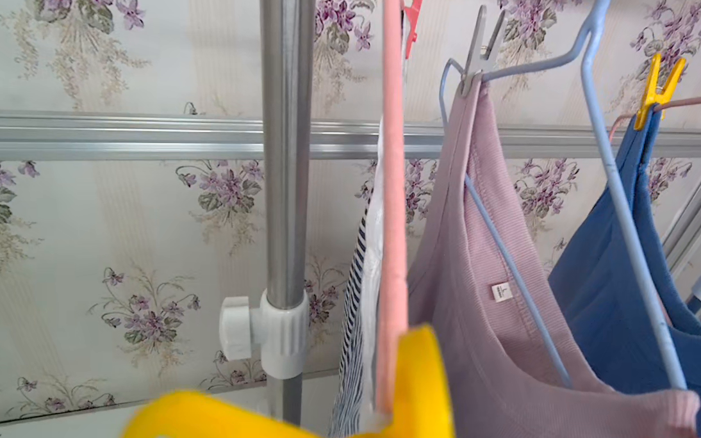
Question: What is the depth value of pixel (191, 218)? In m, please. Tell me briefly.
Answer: Pixel (191, 218) sits about 0.530 metres away.

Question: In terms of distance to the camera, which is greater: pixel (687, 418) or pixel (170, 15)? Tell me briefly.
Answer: Pixel (170, 15) is the more distant one.

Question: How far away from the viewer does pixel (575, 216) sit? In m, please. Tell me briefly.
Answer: Approximately 0.684 metres.

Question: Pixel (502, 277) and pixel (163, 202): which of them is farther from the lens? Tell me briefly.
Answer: Pixel (163, 202) is the farther one.

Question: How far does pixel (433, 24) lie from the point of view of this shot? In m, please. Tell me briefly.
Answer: Looks like 0.478 metres.

